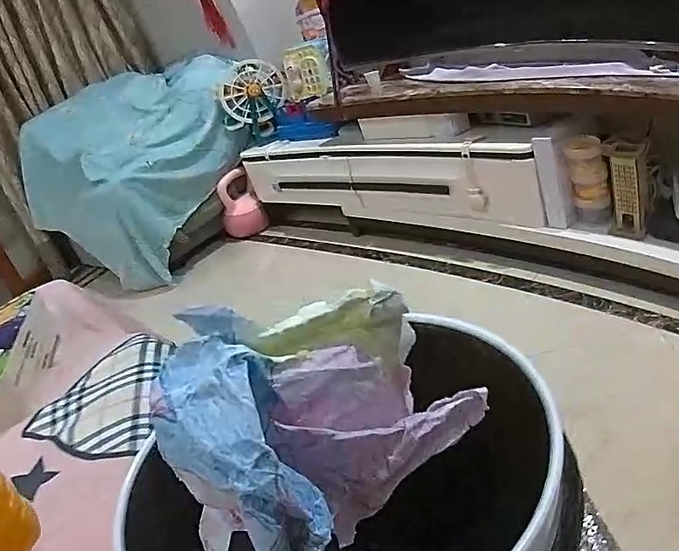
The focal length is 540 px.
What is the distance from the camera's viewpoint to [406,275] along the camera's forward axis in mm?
1425

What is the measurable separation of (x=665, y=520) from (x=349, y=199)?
4.120 feet

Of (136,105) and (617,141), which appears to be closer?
(617,141)

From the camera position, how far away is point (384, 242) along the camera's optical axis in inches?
64.65

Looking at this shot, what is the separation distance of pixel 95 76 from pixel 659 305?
8.751 feet

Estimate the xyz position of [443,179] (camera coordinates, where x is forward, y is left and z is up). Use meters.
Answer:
(1.339, -0.262, 0.250)

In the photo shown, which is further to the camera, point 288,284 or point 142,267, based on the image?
point 142,267

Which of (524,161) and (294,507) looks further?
(524,161)

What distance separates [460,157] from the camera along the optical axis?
49.95 inches

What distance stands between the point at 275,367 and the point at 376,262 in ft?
4.670

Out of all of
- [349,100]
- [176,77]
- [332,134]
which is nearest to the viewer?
[349,100]

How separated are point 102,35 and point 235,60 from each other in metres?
0.979

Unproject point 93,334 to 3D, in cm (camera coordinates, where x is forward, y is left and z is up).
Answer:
(56.5, 27.7, -5.9)

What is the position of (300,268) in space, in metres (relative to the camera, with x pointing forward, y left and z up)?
(1.671, 0.120, 0.022)

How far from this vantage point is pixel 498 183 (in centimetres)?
122.6

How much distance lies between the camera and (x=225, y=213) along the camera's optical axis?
2025 mm

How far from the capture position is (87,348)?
0.504 metres

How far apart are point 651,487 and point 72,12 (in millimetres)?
3004

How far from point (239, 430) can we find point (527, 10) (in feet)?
4.285

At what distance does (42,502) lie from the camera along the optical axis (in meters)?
0.281

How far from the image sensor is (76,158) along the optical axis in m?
1.974

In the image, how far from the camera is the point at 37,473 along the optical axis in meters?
0.309

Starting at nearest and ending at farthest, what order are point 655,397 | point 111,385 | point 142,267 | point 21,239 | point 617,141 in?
point 111,385 < point 655,397 < point 617,141 < point 142,267 < point 21,239
